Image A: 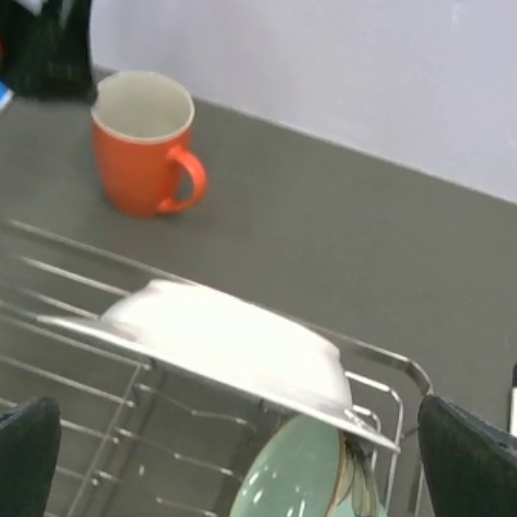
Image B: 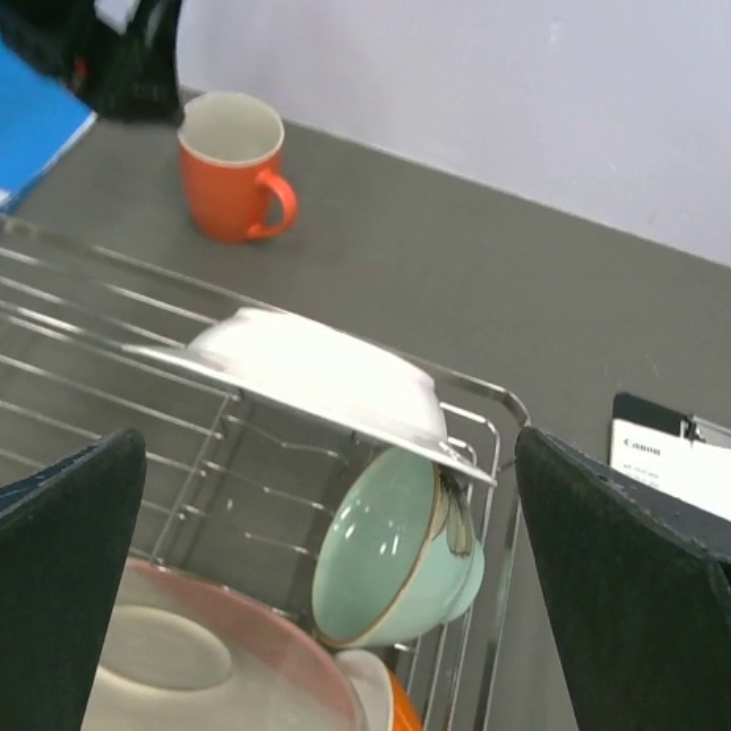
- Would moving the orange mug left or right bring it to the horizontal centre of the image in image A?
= right
